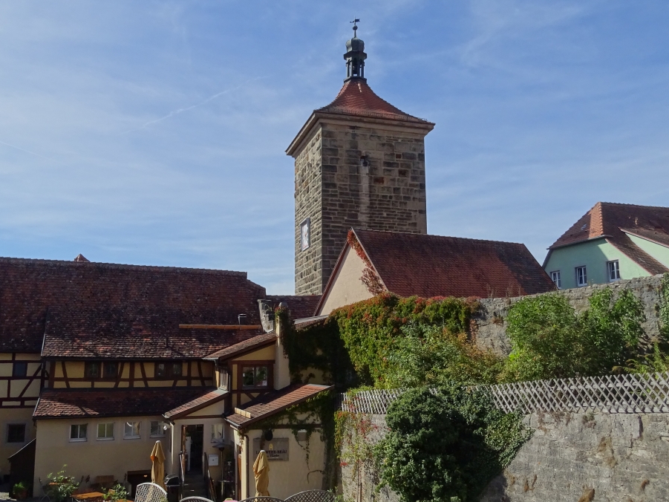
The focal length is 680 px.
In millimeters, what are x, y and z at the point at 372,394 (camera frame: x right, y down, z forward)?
(806, 3072, 14672)

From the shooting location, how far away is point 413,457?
441 inches

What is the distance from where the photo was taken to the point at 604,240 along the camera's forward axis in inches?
1000

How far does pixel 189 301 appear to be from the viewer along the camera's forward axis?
83.0ft

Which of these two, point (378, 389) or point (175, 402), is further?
point (175, 402)

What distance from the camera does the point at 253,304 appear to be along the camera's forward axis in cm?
2626

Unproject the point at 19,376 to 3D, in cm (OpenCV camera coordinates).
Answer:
(-1013, 405, 2168)

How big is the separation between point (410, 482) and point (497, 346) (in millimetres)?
3314

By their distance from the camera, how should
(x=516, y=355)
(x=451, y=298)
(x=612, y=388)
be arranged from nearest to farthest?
(x=612, y=388) < (x=516, y=355) < (x=451, y=298)

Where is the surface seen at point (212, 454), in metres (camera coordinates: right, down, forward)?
(-3.39, 5.66, 18.95)

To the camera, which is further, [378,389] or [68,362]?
[68,362]

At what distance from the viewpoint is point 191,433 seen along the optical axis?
2154 centimetres

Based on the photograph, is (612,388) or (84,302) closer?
(612,388)

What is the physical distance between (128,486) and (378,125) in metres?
15.6

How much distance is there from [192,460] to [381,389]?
9178 mm

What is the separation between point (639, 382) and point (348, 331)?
33.1ft

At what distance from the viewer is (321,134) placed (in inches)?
1014

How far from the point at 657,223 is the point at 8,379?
2433 centimetres

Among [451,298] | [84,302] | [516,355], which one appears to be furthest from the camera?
[84,302]

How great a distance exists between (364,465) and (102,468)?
30.9ft

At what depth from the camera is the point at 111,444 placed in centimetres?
2021

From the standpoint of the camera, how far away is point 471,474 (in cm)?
1073

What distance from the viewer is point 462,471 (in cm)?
1074
